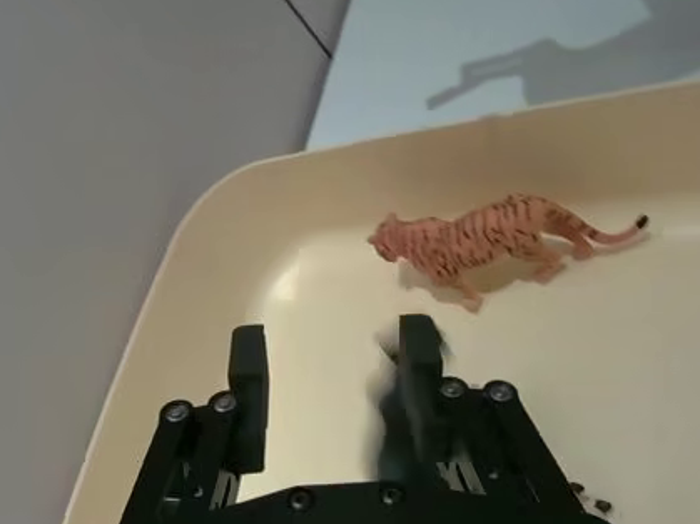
Can you tell me which is farther away, the point at (600, 214) or the point at (627, 131)? The point at (600, 214) is further away.
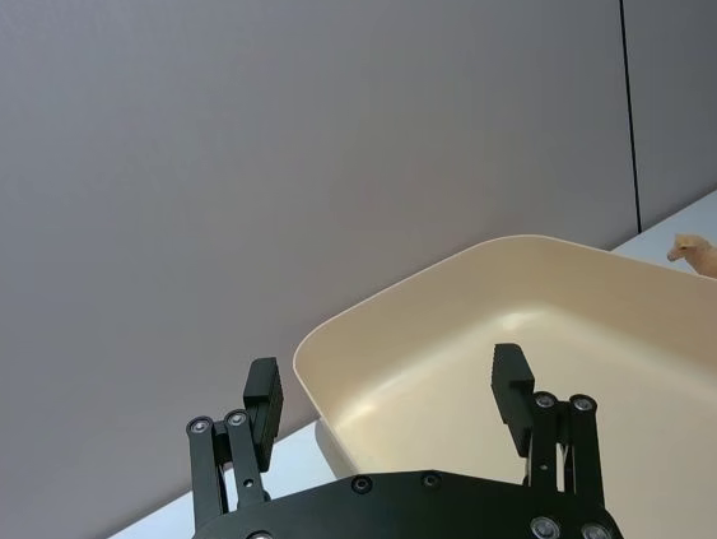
Can you tell me which is farther away, the point at (550, 232) or the point at (311, 87)? The point at (550, 232) is further away.
